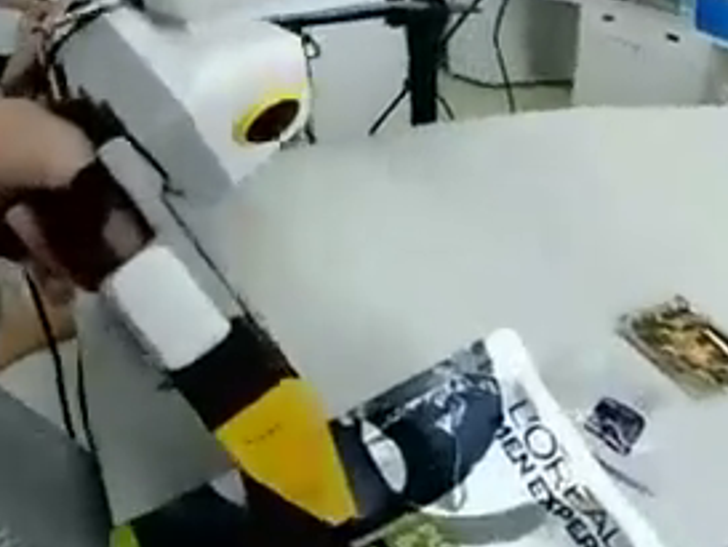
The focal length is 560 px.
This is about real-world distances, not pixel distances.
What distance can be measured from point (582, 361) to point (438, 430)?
0.102 m

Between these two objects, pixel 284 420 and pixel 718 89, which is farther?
pixel 718 89

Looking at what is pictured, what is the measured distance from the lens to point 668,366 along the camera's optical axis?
9.18 inches

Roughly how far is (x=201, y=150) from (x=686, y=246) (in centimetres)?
31.0

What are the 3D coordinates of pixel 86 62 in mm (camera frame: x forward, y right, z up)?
(153, -83, 71)

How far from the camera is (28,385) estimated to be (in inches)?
19.45

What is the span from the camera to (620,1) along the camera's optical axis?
297.4 centimetres

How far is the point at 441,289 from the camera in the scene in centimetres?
28.6

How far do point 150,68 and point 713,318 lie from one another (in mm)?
289

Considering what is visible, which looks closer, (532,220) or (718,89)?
(532,220)

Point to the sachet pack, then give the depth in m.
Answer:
(497, 532), 0.153 m

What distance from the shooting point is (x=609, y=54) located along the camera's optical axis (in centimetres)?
250.6

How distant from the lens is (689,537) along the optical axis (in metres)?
0.157

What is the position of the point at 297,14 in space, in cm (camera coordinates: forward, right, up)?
(41.8, -4.8, 21.1)

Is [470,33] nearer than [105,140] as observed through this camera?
No

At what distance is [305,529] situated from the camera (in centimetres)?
13.7

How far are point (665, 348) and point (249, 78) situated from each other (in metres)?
0.217

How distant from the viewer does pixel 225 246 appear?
331 mm
